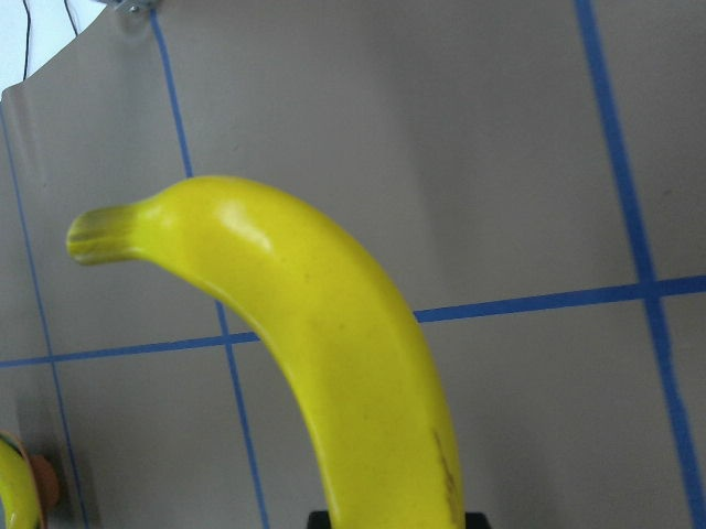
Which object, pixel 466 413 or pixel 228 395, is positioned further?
pixel 228 395

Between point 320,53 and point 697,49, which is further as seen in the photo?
point 320,53

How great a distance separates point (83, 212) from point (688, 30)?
665 millimetres

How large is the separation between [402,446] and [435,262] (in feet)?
0.943

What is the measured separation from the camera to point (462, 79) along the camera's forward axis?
0.365m

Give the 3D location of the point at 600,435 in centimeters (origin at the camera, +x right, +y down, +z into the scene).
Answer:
(16.5, 11.6, 33.8)

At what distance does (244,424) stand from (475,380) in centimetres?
27.0

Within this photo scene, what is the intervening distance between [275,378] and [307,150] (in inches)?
8.79

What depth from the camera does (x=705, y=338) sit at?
0.983 ft

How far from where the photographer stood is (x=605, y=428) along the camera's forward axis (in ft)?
1.104

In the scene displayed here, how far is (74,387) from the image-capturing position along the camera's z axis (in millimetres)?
733

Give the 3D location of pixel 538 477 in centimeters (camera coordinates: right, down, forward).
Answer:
(13.3, 15.5, 36.5)

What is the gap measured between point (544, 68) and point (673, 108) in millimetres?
81

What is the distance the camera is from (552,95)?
33.2 centimetres

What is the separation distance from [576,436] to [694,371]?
86 mm

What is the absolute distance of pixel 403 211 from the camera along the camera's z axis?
403 millimetres

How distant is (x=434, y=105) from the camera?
14.92 inches

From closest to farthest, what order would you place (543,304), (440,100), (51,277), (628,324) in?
(628,324)
(543,304)
(440,100)
(51,277)

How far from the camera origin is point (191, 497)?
0.604 m

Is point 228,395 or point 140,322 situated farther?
point 140,322

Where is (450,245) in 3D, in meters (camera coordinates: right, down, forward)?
(0.073, -0.013, 0.384)

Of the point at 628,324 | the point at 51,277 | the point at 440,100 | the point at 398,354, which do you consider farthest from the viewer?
the point at 51,277

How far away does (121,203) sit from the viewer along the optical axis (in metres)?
0.616
